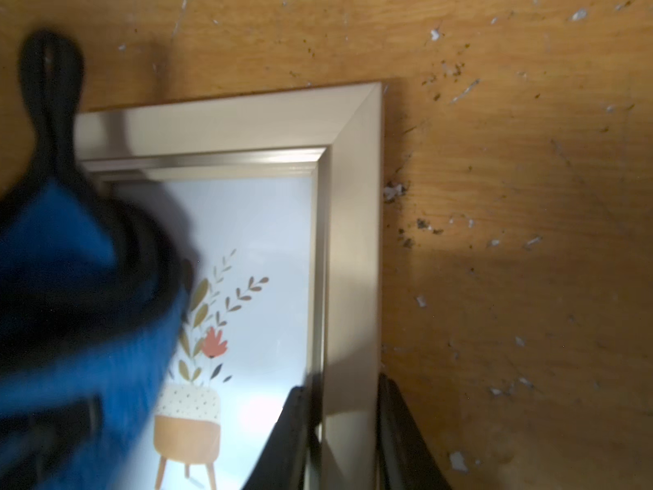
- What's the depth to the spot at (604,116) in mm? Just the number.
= 92
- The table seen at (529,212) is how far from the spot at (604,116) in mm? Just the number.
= 39
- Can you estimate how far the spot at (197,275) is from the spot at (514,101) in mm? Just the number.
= 134
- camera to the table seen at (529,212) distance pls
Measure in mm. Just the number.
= 94
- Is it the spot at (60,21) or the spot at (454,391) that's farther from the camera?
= spot at (60,21)
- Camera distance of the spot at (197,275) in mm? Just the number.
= 112
